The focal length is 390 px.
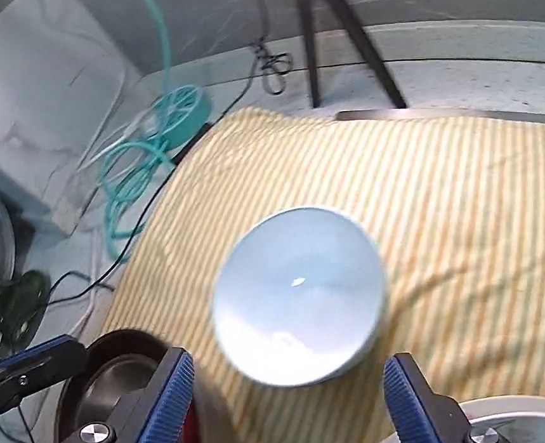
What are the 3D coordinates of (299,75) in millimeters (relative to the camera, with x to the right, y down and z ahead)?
(35, -201, 511)

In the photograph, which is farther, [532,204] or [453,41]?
[453,41]

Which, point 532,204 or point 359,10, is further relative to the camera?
point 359,10

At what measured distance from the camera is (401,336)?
0.233 meters

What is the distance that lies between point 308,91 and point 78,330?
1.351 ft

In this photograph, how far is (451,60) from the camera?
404 millimetres

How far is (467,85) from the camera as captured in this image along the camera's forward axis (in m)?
0.372

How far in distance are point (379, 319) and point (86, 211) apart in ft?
1.708

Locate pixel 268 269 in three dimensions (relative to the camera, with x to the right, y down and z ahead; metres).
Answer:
(-0.003, 0.032, 0.259)

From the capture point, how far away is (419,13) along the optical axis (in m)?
0.384

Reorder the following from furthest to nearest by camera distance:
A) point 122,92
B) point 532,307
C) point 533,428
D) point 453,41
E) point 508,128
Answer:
point 122,92
point 453,41
point 508,128
point 532,307
point 533,428

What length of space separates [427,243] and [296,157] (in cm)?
15.9

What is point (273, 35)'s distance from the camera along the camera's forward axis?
0.497m

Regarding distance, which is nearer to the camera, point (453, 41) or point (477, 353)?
point (477, 353)

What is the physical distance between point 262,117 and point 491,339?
344 millimetres

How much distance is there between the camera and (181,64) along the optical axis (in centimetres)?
60.0

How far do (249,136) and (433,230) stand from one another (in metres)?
0.235

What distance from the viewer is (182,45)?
1.863 feet

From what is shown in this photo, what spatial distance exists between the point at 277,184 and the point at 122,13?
432mm

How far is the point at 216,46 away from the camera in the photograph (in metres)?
0.548

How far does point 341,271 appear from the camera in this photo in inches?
9.40

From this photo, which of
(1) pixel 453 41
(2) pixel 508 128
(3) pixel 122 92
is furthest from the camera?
(3) pixel 122 92

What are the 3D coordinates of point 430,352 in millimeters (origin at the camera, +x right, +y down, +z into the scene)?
(98, 80, 219)
